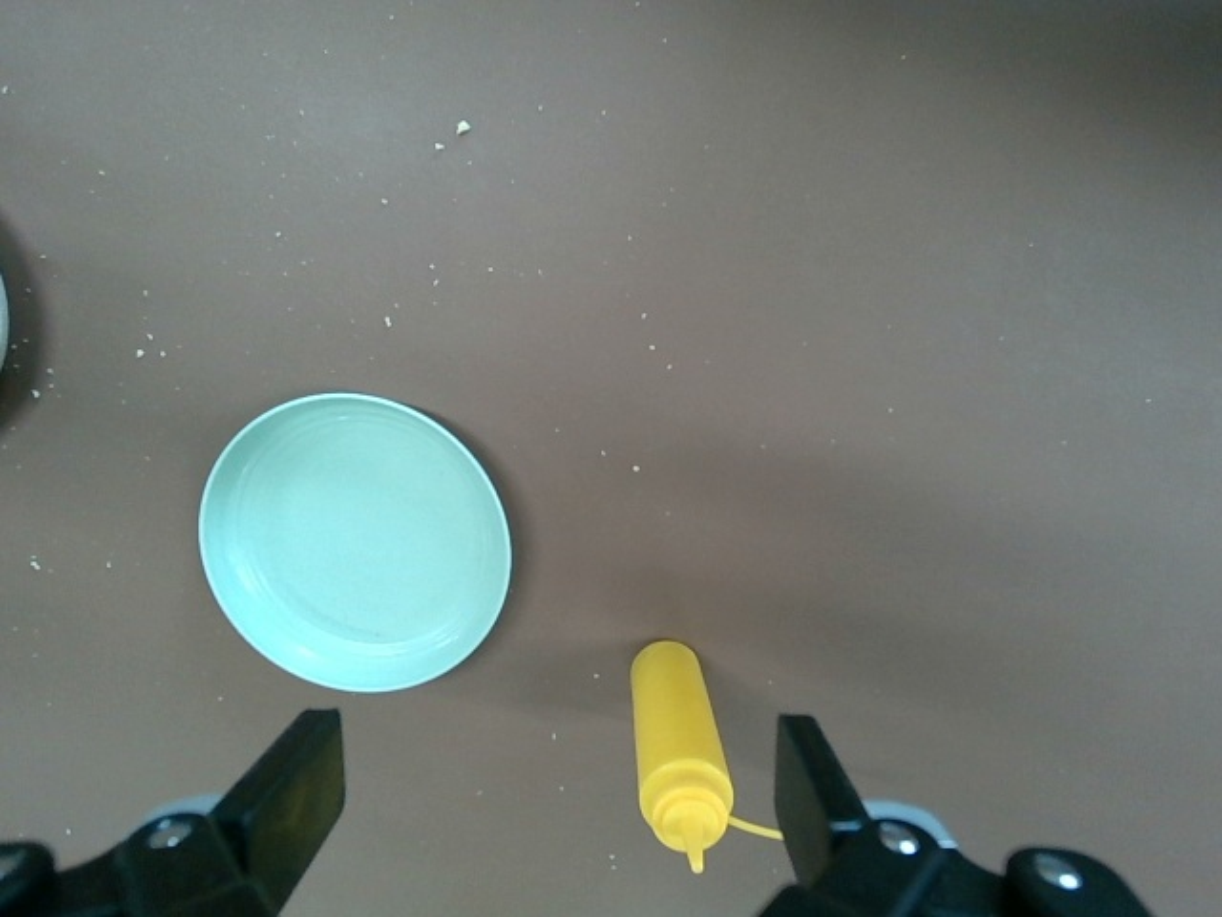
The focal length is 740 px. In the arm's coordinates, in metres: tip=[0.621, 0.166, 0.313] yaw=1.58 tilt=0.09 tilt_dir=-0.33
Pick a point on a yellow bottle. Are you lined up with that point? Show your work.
Yellow bottle: at (684, 749)
Where the gripper would land: (608, 458)
Error right in the picture: about 0.042 m
Error up in the picture: about -0.129 m
Picture right, in the arm's axes = (cos(yaw), sin(yaw)) = (cos(1.58), sin(1.58)) = (-0.009, 1.000)
Picture up, in the arm's axes = (-sin(yaw), cos(yaw)) = (-1.000, -0.009)
Move = error right * picture right + error up * picture up = 0.042 * (-0.009, 1.000) + (-0.129) * (-1.000, -0.009) = (0.129, 0.043) m
Goal = tip + move = (0.621, 0.166) + (0.129, 0.043) = (0.750, 0.209) m
Distance to move = sqrt(0.129^2 + 0.043^2) = 0.136 m
Lined up (within 0.02 m)? 0.136 >= 0.02, so no
